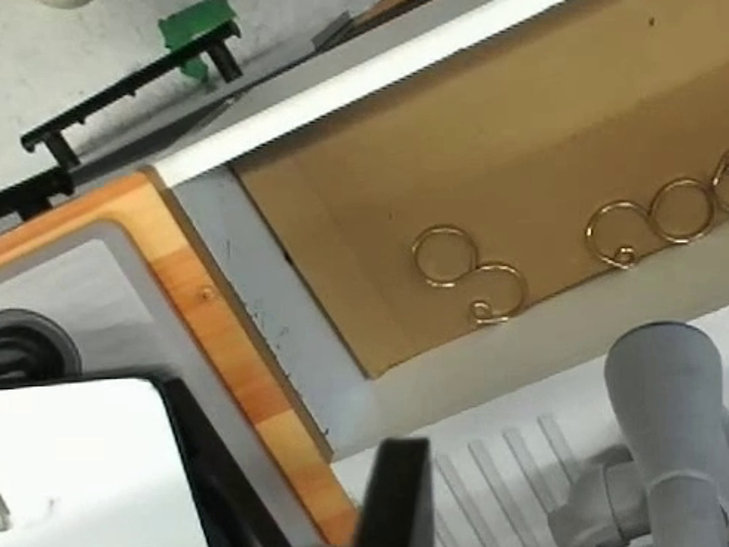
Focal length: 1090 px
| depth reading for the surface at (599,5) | 0.529 metres. |
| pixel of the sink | (526,9) |
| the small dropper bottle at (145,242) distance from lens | Small dropper bottle not found. |
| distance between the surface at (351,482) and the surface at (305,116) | 0.188 metres. |
